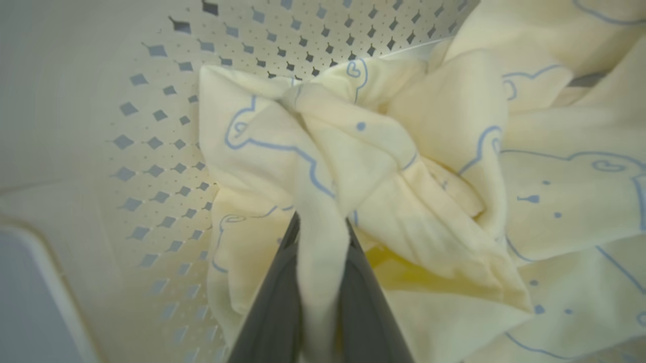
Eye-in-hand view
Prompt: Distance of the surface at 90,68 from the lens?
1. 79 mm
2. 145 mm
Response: 1

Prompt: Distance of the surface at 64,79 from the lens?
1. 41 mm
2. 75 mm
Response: 2

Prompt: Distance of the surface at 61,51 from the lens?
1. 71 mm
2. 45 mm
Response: 1

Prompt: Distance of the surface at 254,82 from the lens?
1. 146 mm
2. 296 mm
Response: 1

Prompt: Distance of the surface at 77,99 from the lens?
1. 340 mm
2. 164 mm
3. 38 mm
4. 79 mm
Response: 4

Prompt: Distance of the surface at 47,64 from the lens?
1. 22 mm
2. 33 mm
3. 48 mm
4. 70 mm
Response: 4

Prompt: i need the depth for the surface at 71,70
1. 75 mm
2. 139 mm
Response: 1

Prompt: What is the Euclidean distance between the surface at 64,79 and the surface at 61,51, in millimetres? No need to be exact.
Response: 9 mm

